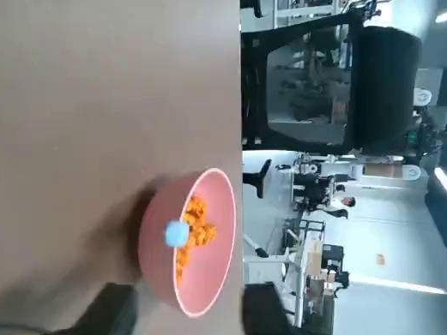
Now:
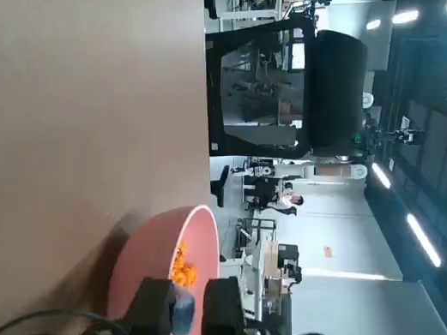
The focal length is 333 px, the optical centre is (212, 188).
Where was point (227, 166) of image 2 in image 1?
[270, 160]
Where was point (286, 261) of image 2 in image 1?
[329, 262]
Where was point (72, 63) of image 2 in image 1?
[118, 55]
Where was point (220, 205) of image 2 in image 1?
[260, 195]
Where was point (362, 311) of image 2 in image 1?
[416, 324]
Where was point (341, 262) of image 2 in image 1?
[395, 271]
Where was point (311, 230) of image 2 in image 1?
[362, 235]
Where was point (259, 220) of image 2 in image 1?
[307, 222]
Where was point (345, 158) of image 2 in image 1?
[398, 159]
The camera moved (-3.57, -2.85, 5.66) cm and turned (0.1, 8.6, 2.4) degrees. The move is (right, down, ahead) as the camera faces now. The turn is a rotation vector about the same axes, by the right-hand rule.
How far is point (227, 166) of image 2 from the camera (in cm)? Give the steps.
Match in image 1: (270, 160)
Lens distortion: small
With the camera's turn undone = (270, 160) rotated by (-0.1, -8.6, -2.4) degrees = (218, 160)
Disparity in x = 218 - 227 = -9 px, too small to triangulate
Depth by eye ~ 126.8 cm
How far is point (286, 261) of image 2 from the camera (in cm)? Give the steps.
Match in image 1: (329, 262)
Lens distortion: small
With the camera's turn undone = (329, 262) rotated by (-0.1, -8.6, -2.4) degrees = (278, 256)
Disparity in x = 278 - 286 = -8 px, too small to triangulate
Depth by eye ~ 250.2 cm
